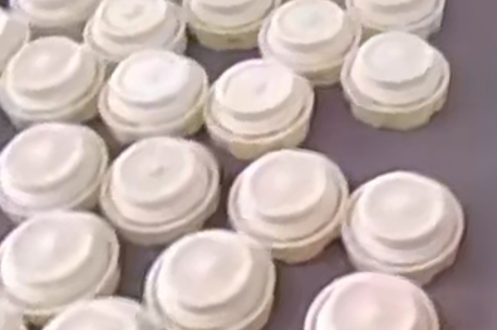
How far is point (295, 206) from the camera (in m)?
0.52
